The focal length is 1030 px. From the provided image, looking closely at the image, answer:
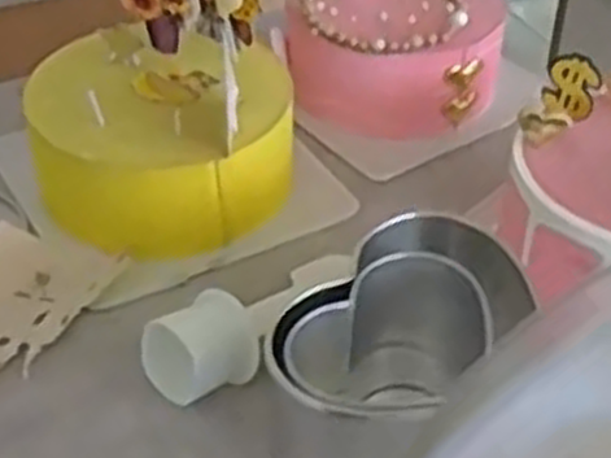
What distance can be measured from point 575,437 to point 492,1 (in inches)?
20.98

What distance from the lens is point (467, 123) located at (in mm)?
829

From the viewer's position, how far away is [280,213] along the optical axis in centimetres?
73.8

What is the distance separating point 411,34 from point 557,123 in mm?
149

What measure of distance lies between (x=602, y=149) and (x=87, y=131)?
35.1 centimetres

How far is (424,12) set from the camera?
0.758 m

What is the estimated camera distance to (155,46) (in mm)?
761

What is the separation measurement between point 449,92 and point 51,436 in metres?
0.393

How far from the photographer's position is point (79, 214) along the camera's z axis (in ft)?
2.568

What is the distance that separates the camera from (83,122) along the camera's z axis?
695 millimetres

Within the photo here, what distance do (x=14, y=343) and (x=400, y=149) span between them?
1.055 ft

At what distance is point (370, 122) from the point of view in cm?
80.1

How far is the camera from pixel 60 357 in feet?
2.137

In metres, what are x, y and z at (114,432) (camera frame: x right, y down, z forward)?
(-0.107, 0.116, 0.603)

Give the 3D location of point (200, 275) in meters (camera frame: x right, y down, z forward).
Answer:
(-0.069, 0.031, 0.701)

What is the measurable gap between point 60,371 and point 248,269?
0.142 meters

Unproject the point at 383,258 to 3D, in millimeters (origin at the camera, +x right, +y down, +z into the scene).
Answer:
(46, 18, 600)

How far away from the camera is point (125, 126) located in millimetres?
694
